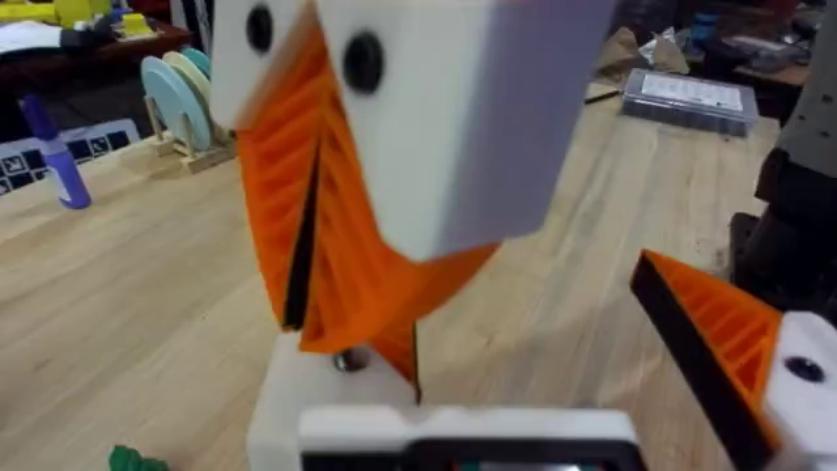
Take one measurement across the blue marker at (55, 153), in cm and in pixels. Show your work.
Actual size ≈ 11.5 cm
Endpoints: (29, 94), (79, 208)
Size in the image = √((79 - 29)² + (208 - 94)²) = 124 px
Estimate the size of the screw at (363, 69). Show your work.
Actual size ≈ 1.1 cm
Endpoints: (363, 32), (363, 93)
Size in the image = 93 - 32 = 61 px
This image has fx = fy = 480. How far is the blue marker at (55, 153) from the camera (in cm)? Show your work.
Depth = focal length · actual size / size in the image = 480 · 11.5 / 124 = 44.5 cm
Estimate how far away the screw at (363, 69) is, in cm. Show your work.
Depth = focal length · actual size / size in the image = 480 · 1.1 / 61 = 8.7 cm
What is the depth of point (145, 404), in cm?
31.7
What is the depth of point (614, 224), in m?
0.519
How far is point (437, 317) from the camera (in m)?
0.394
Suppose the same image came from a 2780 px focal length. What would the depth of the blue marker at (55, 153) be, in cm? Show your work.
Depth = focal length · actual size / size in the image = 2780 · 11.5 / 124 = 257.8 cm
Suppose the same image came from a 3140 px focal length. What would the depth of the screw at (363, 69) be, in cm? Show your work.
Depth = focal length · actual size / size in the image = 3140 · 1.1 / 61 = 56.6 cm
